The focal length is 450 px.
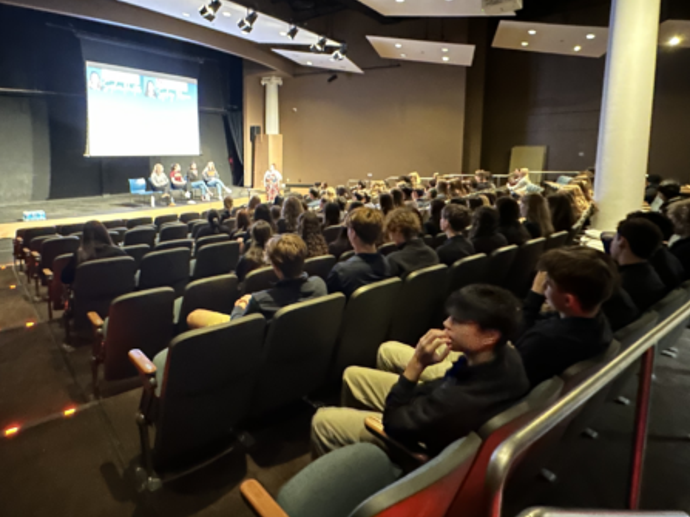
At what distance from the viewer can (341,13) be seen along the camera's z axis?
505 inches

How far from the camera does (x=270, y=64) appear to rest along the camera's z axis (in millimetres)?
12983

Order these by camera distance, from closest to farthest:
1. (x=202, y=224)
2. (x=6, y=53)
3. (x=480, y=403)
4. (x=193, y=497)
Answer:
(x=480, y=403), (x=193, y=497), (x=202, y=224), (x=6, y=53)

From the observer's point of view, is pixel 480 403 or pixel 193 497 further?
pixel 193 497

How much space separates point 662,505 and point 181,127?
1296 cm

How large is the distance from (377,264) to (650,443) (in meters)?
1.61

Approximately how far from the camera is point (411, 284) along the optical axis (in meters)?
2.77

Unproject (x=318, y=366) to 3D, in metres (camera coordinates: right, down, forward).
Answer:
(-0.16, 0.56, 2.46)

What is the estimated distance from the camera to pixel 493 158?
14290 millimetres

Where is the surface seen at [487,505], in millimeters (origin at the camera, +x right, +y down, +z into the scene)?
(282, 505, 1061)

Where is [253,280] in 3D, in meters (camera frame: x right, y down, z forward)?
(-0.61, 0.13, 2.88)

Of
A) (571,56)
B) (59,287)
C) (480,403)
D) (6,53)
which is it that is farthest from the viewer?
(571,56)

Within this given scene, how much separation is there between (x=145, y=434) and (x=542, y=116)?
14.1 m

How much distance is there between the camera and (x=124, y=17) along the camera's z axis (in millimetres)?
8203

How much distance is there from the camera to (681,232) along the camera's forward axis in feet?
11.3

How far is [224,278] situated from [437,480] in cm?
215

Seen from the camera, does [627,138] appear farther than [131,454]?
Yes

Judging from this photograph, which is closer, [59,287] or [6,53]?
[59,287]

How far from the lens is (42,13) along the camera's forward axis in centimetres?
897

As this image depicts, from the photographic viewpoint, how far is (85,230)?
10.8 ft

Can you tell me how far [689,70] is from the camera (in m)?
11.5

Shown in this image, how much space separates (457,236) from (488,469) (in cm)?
280

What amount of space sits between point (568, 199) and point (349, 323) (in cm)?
333
